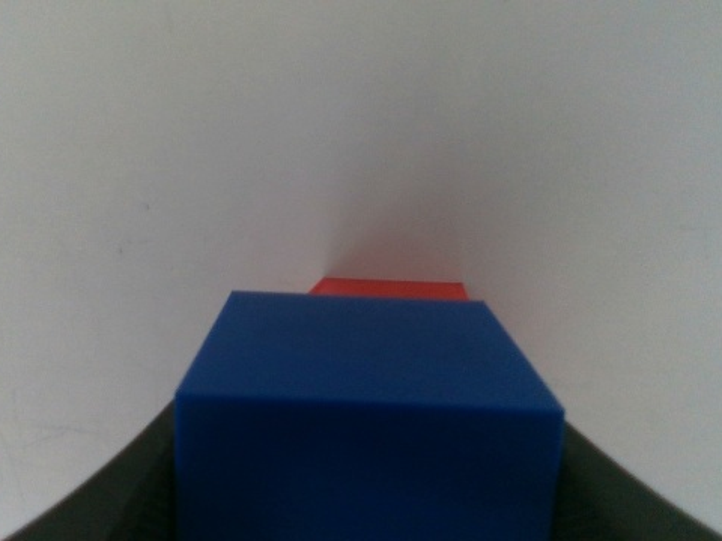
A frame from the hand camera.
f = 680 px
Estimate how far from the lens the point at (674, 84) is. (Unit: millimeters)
223 millimeters
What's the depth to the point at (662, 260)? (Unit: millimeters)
229 millimeters
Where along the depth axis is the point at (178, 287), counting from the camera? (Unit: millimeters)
233 millimeters
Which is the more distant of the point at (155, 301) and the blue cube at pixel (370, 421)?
The point at (155, 301)
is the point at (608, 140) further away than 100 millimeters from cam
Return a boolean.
True
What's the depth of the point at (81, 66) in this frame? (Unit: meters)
0.224 meters
